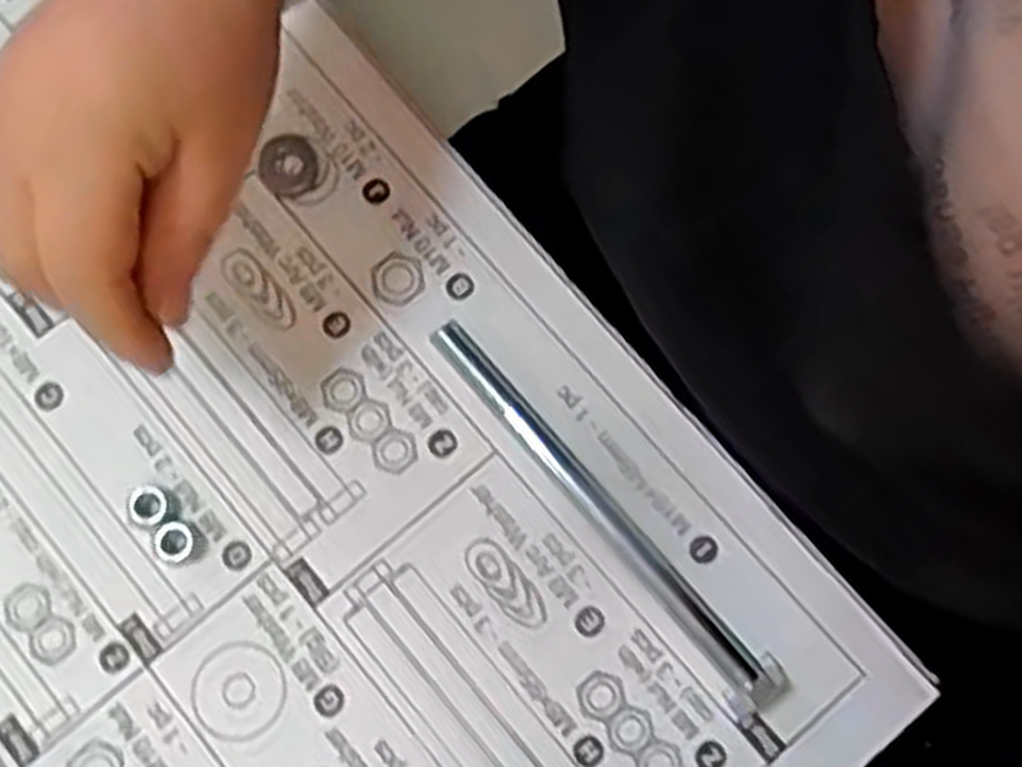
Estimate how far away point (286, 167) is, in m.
0.360
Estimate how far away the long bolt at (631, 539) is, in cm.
33.5
